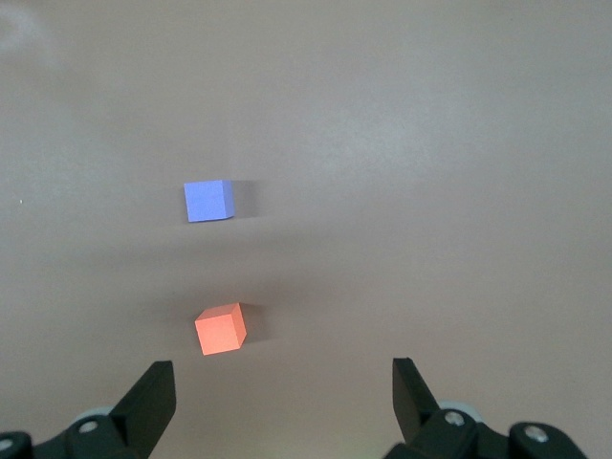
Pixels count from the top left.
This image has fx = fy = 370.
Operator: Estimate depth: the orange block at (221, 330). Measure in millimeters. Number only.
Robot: 597
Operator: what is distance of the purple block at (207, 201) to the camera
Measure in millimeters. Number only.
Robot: 570
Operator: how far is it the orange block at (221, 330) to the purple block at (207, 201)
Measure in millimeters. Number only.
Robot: 209
